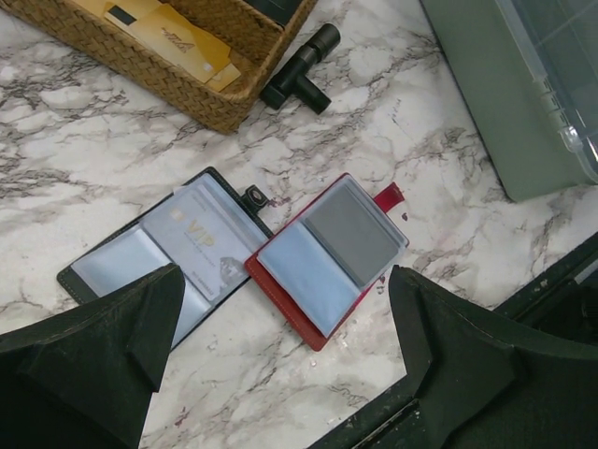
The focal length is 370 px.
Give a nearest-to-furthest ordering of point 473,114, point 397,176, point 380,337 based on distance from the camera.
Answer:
point 380,337 → point 397,176 → point 473,114

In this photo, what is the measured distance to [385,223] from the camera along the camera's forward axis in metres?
0.371

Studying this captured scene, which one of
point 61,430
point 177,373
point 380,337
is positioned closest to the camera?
point 61,430

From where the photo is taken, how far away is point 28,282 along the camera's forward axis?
0.276 metres

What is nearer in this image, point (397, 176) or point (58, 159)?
point (58, 159)

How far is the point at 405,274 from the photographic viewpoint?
0.447 feet

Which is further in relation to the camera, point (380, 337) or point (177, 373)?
point (380, 337)

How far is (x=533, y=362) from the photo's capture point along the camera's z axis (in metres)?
0.061

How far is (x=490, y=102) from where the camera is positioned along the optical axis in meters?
0.454

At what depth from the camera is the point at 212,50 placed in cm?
37.6

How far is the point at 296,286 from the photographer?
0.327m

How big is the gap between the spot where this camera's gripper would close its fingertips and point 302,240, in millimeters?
196

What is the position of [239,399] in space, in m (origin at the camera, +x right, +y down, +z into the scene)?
(-0.052, 0.142, 0.304)

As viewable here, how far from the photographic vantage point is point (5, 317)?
0.266 meters

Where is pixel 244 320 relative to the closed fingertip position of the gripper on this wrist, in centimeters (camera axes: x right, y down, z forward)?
(-4.4, 6.1, 17.3)

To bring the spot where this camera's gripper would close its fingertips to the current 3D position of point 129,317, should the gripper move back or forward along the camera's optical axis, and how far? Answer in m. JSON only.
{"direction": "back", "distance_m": 0.044}

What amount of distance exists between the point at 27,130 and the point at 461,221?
0.447m

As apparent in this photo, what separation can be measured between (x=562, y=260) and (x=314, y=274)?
0.360m

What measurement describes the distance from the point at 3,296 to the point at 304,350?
24.0cm

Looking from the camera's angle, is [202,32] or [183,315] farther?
[202,32]

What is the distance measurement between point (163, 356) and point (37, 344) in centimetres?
6.5

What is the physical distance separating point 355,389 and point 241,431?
0.357 feet

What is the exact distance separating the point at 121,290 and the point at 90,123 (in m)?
0.274

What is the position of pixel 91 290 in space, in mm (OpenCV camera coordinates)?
(-157, 46, 270)

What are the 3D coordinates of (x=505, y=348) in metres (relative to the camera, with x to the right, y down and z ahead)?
(0.039, 0.023, 0.069)

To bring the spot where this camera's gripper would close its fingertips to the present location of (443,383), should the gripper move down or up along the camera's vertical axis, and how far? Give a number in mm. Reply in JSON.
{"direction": "down", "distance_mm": 23}

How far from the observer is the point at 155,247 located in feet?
0.990
